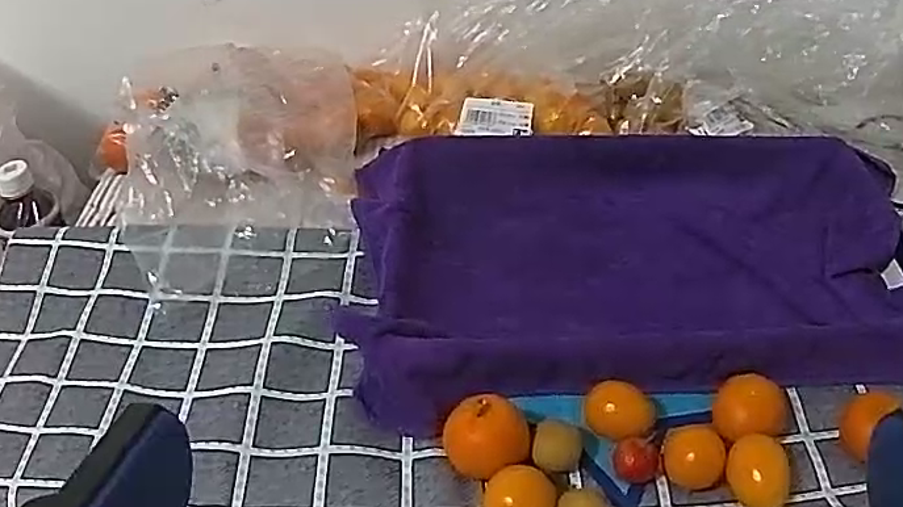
Input: For this photo, is the purple towel at (664, 262) or the bigger mandarin at (481, 432) closer to the camera?
Options: the bigger mandarin | the purple towel
Output: the bigger mandarin
Input: Set the gripper width for the bigger mandarin at (481, 432): how wide is it?
Options: 87 millimeters | 41 millimeters | 60 millimeters
Output: 41 millimeters
Input: Can you measure the purple towel at (664, 262) to the bigger mandarin at (481, 432)?
Options: 114 millimeters | 198 millimeters | 345 millimeters | 65 millimeters
Output: 198 millimeters
